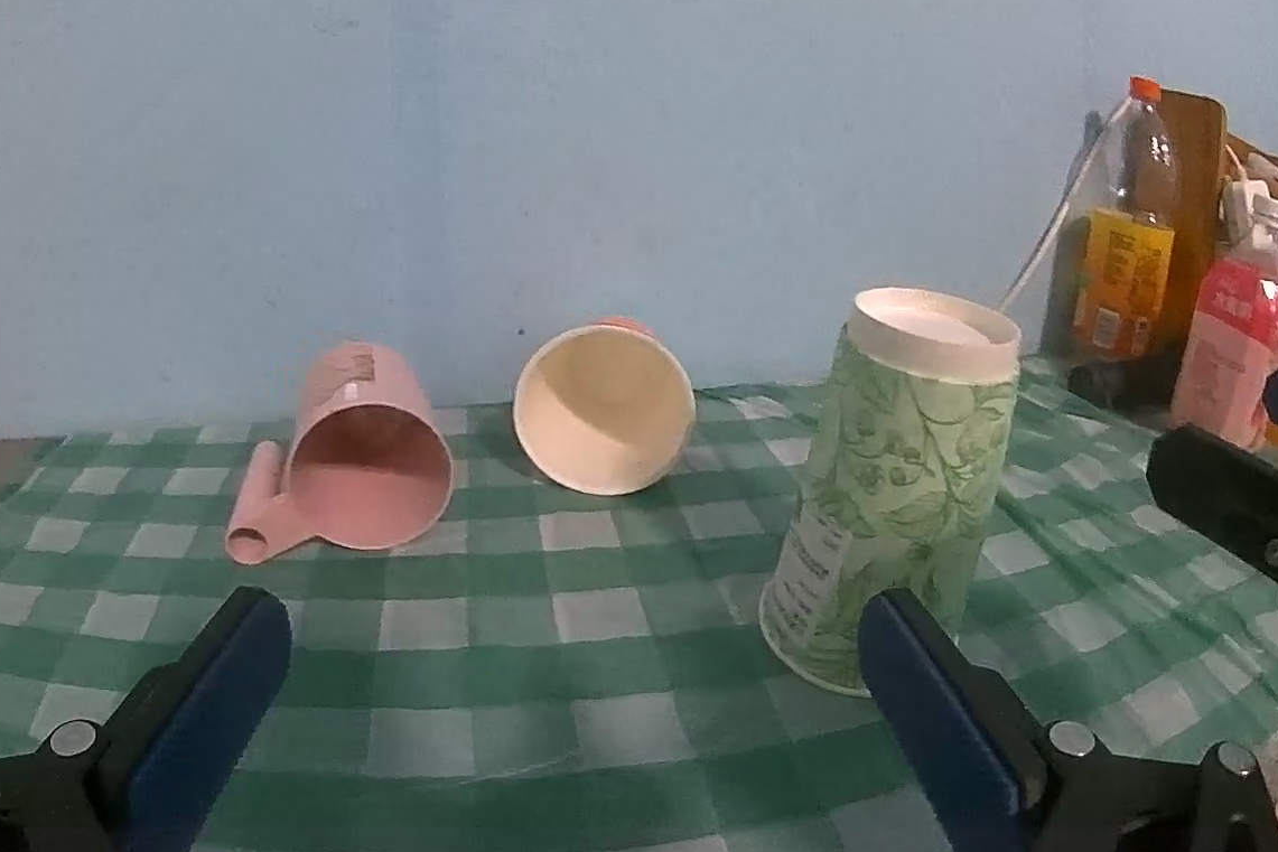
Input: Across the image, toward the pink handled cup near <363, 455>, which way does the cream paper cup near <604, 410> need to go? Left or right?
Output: left
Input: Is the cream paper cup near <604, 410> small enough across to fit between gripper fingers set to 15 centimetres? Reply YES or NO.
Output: YES
